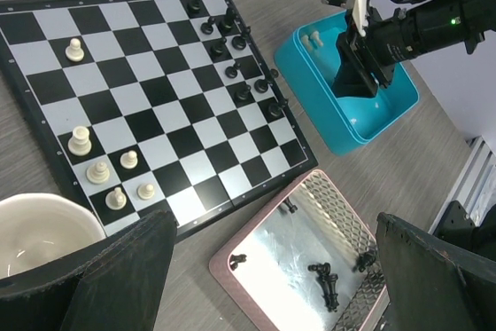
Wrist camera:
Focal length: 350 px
Which direction, right or left, do you sweep the off-white chessman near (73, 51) to get it farther from the gripper, as the camera sees it? Answer: left
In the camera's view, shifting the gripper which way, right or left, would narrow the sideways gap to the white cup? Answer: left
Swinging the camera to the right, is the off-white chessman lost from view later or earlier than the middle of the current shot? Answer: earlier
Should the gripper head right in the camera's view if it wants to get sideways closer to the off-white pawn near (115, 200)? Answer: no
